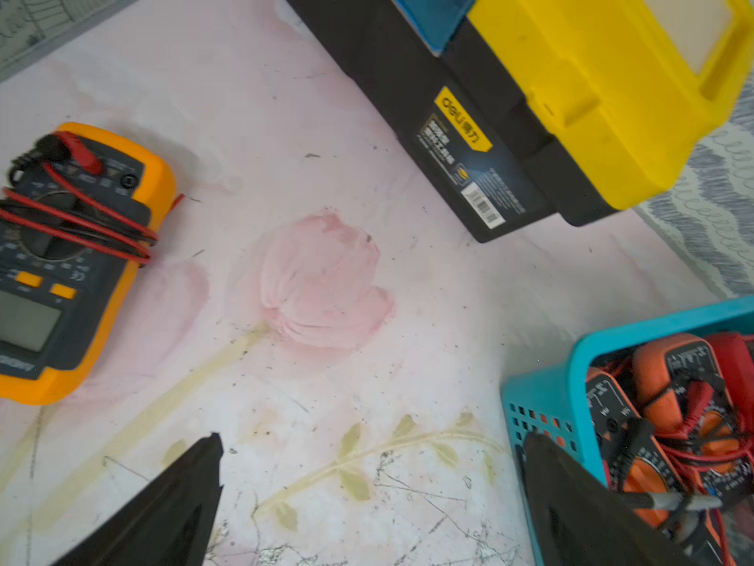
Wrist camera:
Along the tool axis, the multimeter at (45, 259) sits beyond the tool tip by 9.0cm.
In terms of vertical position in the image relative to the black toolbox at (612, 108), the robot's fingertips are further down.
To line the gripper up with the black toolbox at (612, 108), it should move 12.7cm to the right and 8.6cm up.
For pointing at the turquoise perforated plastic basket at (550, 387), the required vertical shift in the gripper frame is down.
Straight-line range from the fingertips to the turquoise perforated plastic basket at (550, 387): 18.0cm.
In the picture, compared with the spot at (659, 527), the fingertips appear higher.
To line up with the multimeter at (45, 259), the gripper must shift left.
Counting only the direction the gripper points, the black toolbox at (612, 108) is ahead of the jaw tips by 12.4cm.
